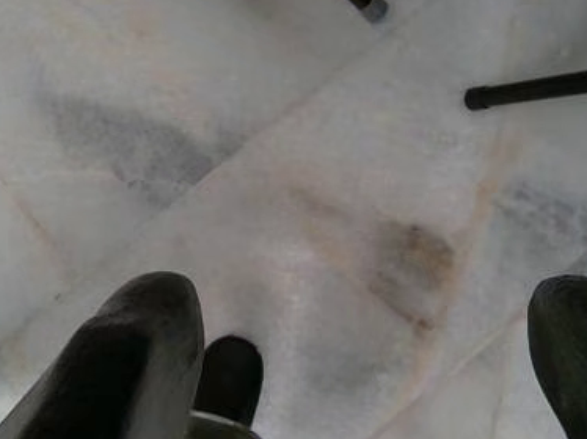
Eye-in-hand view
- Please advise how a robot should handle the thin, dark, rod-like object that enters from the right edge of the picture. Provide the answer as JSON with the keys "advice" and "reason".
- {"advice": "Approach slowly and avoid pulling or lifting it until the whole object has been viewed.", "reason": "It extends beyond the edge of the picture and may be attached to something larger."}
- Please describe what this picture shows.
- The picture shows a pale, marble-like floor with grey and brownish markings, with dark rounded shapes along the lower part of the view and dark, rod-like ends near the top and right edges.
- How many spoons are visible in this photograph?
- There are no spoons visible in this photograph.
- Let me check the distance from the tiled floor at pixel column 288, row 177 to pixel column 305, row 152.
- 31 millimetres
